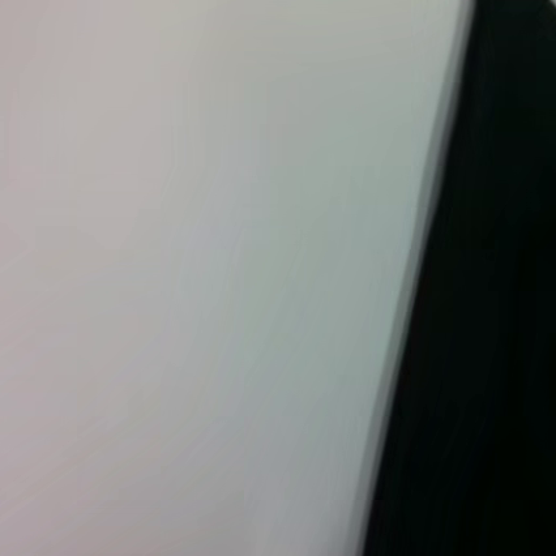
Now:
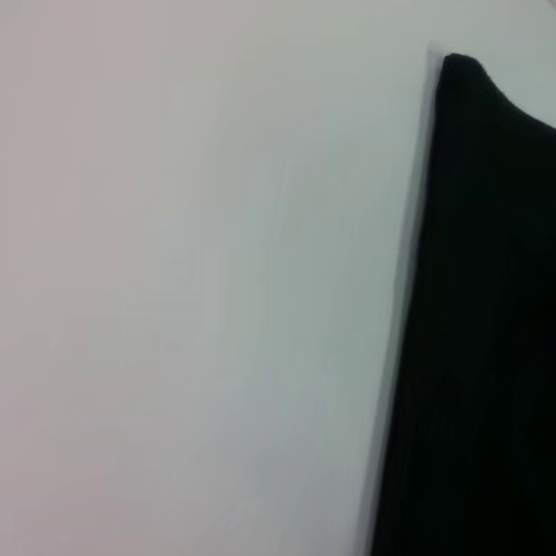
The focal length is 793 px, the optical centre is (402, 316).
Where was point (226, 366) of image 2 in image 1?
[251, 205]
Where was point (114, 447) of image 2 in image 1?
[133, 265]
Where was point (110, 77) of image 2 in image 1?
out of view
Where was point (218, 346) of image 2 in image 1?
[245, 184]
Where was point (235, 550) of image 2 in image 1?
[247, 390]
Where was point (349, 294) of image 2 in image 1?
[380, 156]
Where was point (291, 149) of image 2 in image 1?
out of view
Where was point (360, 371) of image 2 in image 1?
[385, 237]
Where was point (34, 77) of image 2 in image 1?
out of view
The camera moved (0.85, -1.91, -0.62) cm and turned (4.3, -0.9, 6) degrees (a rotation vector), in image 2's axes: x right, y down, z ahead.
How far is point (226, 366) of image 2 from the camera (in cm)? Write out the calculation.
Match in image 1: (251, 205)
Lens distortion: small
Corrected for the turn = (251, 205) rotated by (-4.3, 0.9, -6) degrees = (257, 281)
Parallax in y = 281 - 366 = -85 px
Pixels from centre = 281 - 316 = -35 px
Depth = (focal length · move down - pixels from centre · move ahead) / parallax = (793 · (-1.91) - (-35) · (-0.62)) / (-85) = (-1514.63 - 21.7) / (-85) = -1536.33 / (-85) = 18.1 cm
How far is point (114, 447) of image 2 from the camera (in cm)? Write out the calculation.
Match in image 1: (133, 265)
Lens distortion: small
Corrected for the turn = (133, 265) rotated by (-4.3, 0.9, -6) degrees = (146, 352)
Parallax in y = 352 - 447 = -95 px
Pixels from centre = 352 - 316 = 36 px
Depth = (focal length · move down - pixels from centre · move ahead) / parallax = (793 · (-1.91) - 36 · (-0.62)) / (-95) = (-1514.63 - (-22.32)) / (-95) = -1492.31 / (-95) = 15.7 cm
